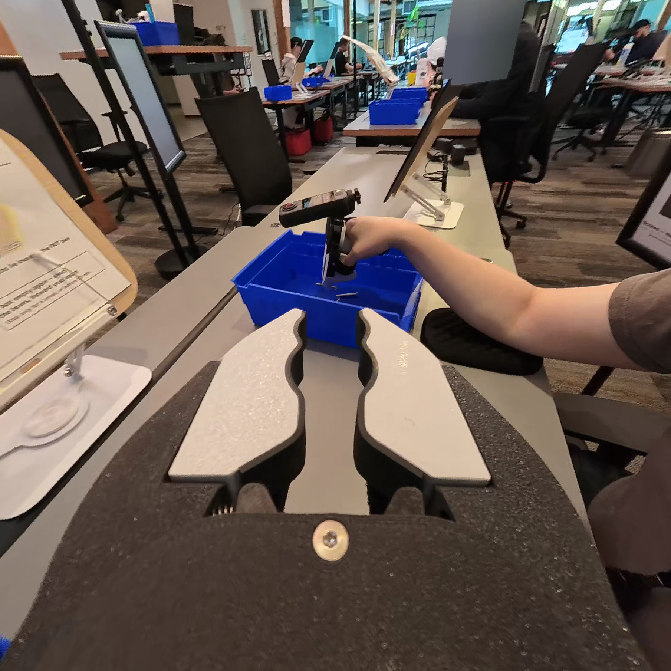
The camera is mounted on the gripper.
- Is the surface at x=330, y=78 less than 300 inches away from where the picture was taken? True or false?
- true
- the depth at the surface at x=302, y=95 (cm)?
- approximately 380.0 centimetres
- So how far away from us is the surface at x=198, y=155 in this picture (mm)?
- approximately 4734 millimetres
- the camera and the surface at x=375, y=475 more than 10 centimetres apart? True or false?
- false
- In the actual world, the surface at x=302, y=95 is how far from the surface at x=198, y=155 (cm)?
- approximately 201.3 centimetres
